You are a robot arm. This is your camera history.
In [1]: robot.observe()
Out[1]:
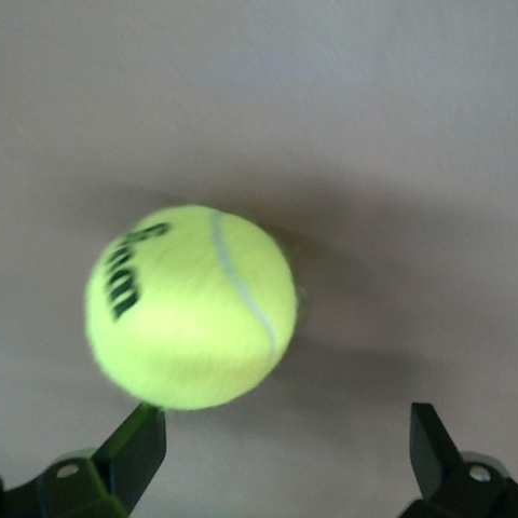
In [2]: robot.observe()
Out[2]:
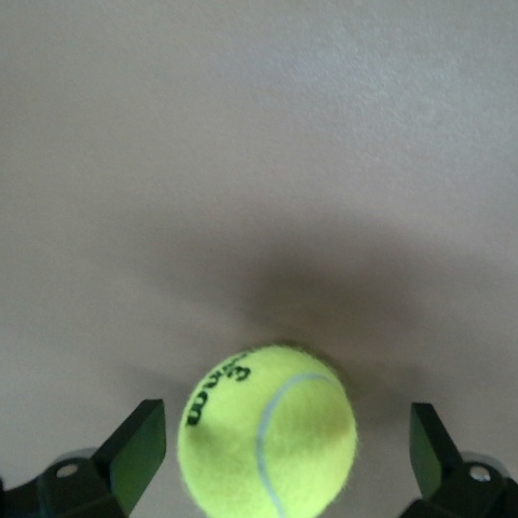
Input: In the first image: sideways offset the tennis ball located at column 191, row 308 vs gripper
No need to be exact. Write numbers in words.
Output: left: twenty-four millimetres
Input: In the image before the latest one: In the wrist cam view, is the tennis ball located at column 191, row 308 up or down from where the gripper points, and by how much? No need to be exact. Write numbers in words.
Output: up: fifty-three millimetres
